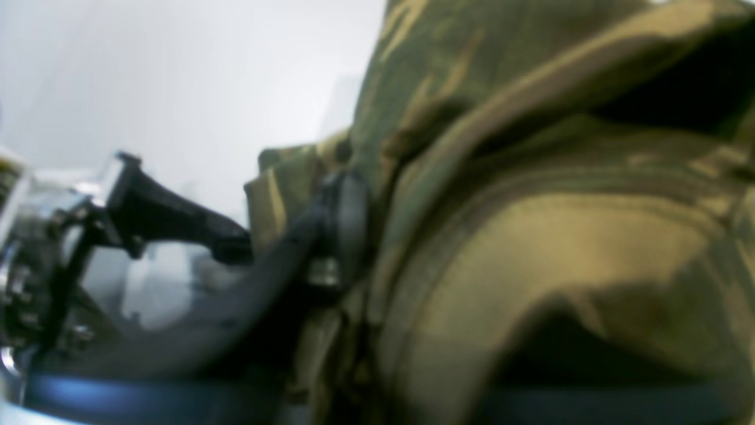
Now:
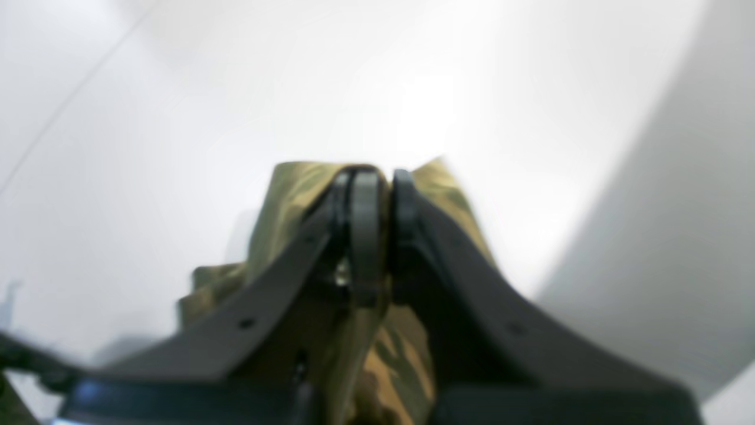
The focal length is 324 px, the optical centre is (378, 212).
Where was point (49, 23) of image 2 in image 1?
out of view
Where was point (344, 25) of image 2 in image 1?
out of view
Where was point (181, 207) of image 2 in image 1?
[248, 70]
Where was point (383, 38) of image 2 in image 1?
out of view
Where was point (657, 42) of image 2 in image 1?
out of view
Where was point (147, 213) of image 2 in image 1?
[209, 80]
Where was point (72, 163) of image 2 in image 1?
[125, 23]
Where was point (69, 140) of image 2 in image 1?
out of view
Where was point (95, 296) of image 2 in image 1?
[161, 176]
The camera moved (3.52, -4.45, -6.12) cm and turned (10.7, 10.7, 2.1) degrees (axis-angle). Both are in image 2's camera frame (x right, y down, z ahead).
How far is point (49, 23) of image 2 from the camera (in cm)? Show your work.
Match in image 1: out of view, so can't triangulate
Depth ≈ 30.3 cm
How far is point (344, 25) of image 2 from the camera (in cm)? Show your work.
Match in image 1: out of view, so can't triangulate
Depth ≈ 28.7 cm
